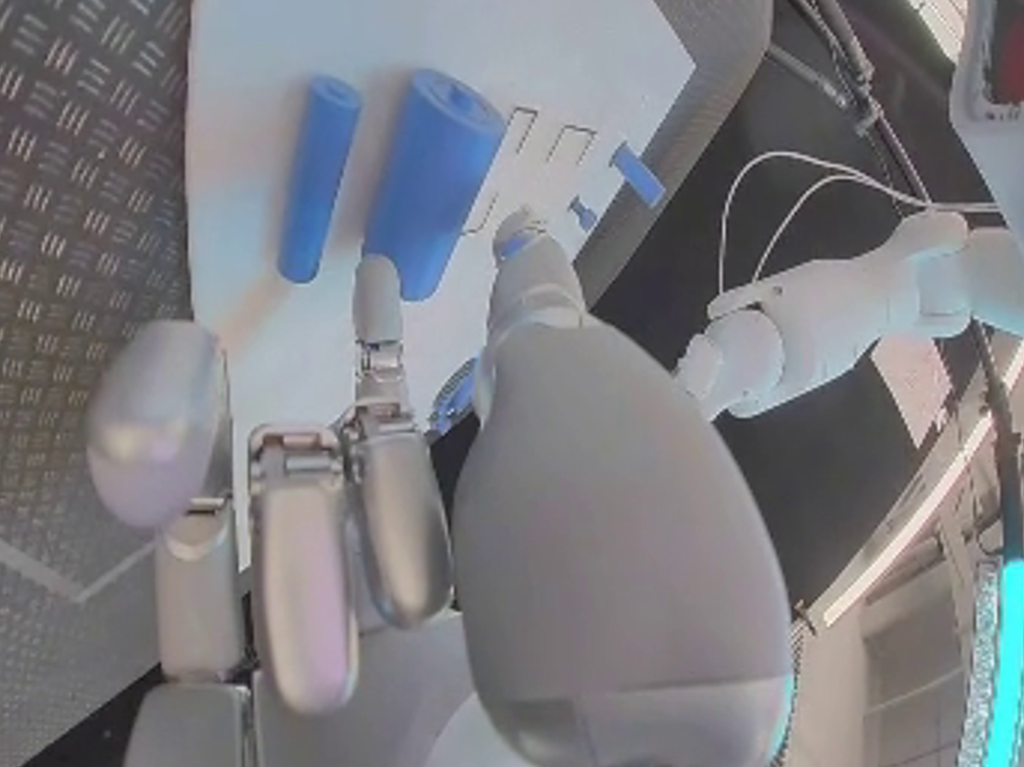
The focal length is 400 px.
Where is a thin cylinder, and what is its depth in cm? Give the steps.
Pixel: (317, 171)
Edge pixels: (297, 282), (337, 80)
Size in the image = sqrt((337 - 297)^2 + (282 - 80)^2) = 206 px
Actual size: about 5.5 cm
Distance = focal length * actual size / size in the image = 400 * 5.5 / 206 = 10.7 cm
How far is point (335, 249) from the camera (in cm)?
14.8
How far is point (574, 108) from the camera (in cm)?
19.7
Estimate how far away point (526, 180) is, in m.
0.184
